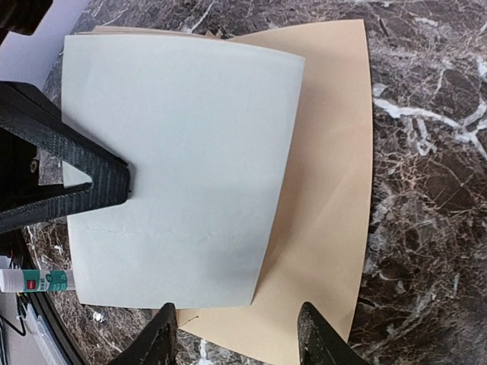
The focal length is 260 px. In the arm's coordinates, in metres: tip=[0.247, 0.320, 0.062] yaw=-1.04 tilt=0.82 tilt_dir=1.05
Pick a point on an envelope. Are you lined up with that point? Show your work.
Envelope: at (313, 262)
Where the gripper would land if it went straight down: (278, 295)
Gap right in the picture ≈ 0.020 m
Gap up in the picture ≈ 0.018 m
Picture right, in the arm's axes = (cos(yaw), sin(yaw)) = (cos(-1.04), sin(-1.04)) = (0.506, -0.862)
Picture up, in the arm's axes = (-sin(yaw), cos(yaw)) = (0.862, 0.506)
Move = gap right · picture right + gap up · picture up = 0.020 · (0.506, -0.862) + 0.018 · (0.862, 0.506) = (0.026, -0.008) m
Goal = tip + move = (0.247, 0.320) + (0.026, -0.008) = (0.273, 0.312) m
Length of the move = √(0.026² + (-0.008)²) = 0.027 m
Lined up (within 0.02 m)? 0.027 ≥ 0.02, so no
